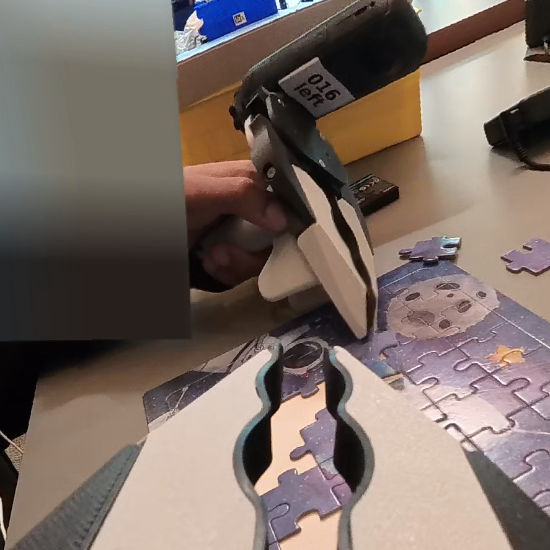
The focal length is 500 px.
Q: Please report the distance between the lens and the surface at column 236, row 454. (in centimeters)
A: 8.7
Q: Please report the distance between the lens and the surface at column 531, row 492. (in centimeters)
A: 16.9
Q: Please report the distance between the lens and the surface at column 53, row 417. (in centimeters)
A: 32.9
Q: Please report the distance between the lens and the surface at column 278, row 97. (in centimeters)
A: 33.5
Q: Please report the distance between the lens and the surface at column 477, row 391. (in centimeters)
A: 22.2
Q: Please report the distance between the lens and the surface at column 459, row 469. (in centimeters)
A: 8.1
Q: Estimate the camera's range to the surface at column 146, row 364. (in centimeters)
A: 34.6
